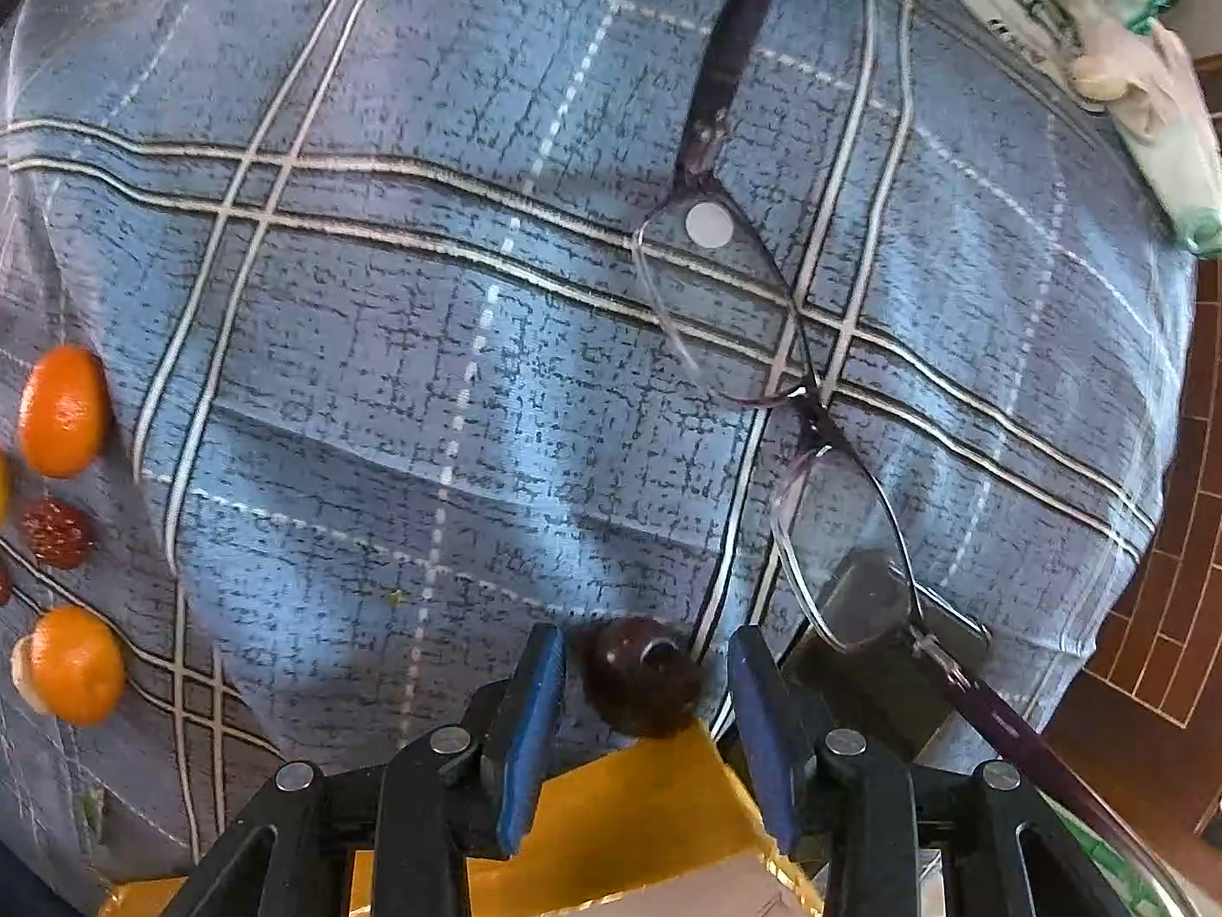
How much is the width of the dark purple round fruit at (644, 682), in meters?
0.028 meters
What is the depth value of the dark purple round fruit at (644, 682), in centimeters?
11.7 centimeters
